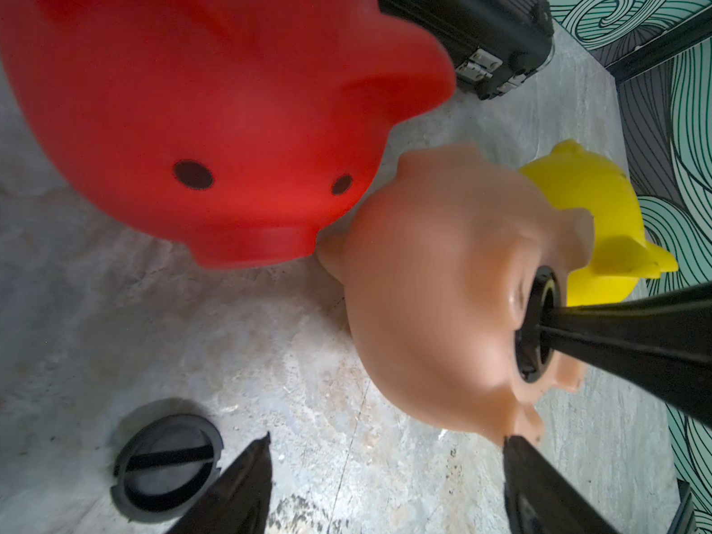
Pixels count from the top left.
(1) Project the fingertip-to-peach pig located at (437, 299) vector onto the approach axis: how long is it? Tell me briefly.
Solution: 1.2 inches from the fingertips.
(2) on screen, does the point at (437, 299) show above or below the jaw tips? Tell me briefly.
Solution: The point at (437, 299) appears above the jaw tips in the shot.
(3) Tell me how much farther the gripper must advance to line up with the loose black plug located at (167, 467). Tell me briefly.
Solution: 0.4 inches ahead.
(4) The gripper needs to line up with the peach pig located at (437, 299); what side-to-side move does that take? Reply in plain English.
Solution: For the peach pig located at (437, 299): 0.7 inches to the right.
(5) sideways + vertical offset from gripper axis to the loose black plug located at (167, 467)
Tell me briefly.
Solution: Go 3.4 inches to the left and 1.1 inches down.
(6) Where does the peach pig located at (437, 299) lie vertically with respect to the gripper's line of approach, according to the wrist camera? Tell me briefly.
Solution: Approximately 1.2 inches up.
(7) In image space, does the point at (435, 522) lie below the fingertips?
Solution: Yes.
